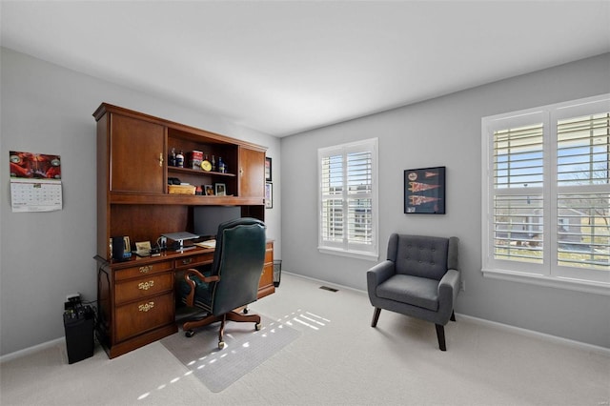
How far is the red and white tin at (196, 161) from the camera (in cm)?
319.3
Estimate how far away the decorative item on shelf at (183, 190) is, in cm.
288.4
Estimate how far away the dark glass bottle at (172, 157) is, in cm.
303.1
